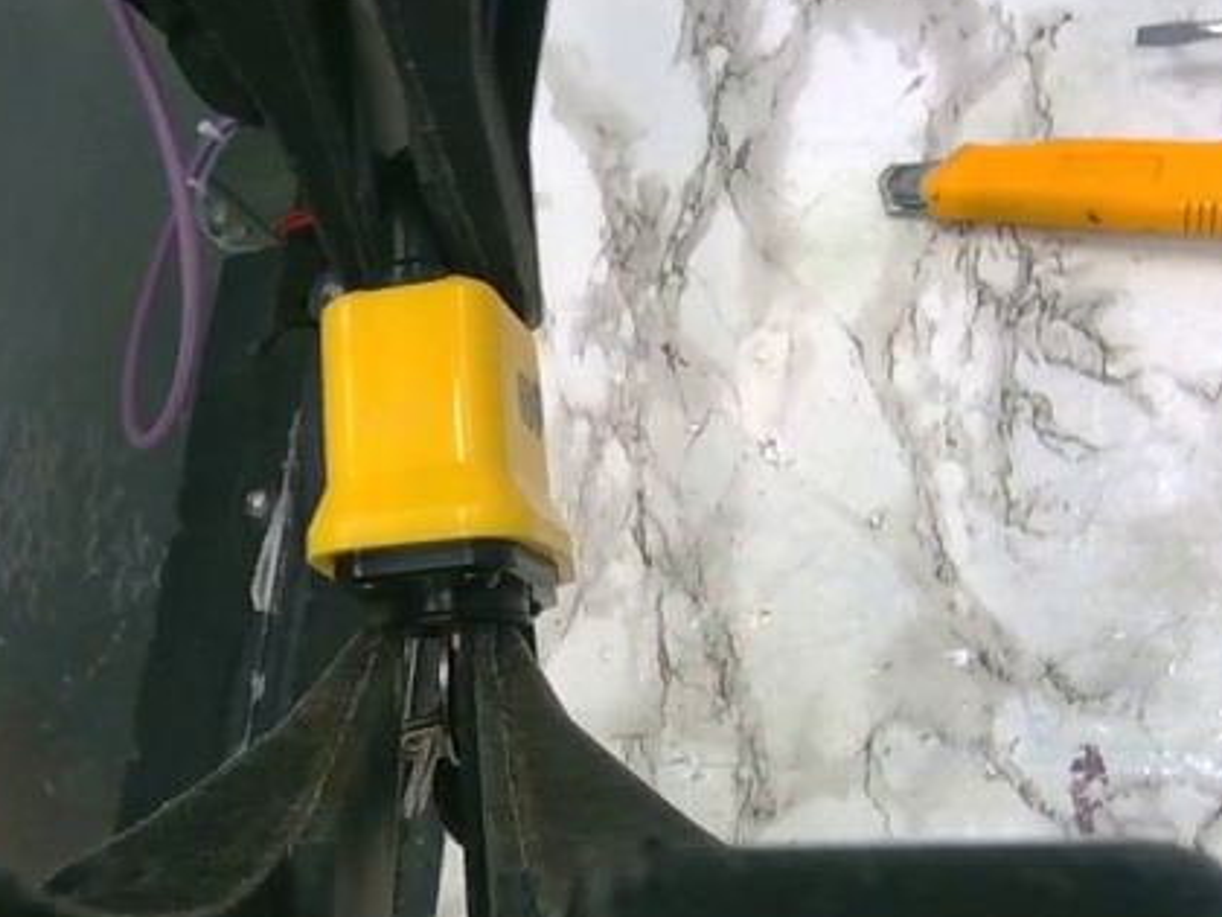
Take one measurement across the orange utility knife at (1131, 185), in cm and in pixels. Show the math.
Physical size ~ 3.0 cm
Edge pixels: (1128, 140), (1135, 229)
Apparent size = sqrt((1135 - 1128)**2 + (229 - 140)**2) = 89 px
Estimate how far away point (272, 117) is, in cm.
13.9
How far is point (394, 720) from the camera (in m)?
0.13
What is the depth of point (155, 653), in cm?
49.9
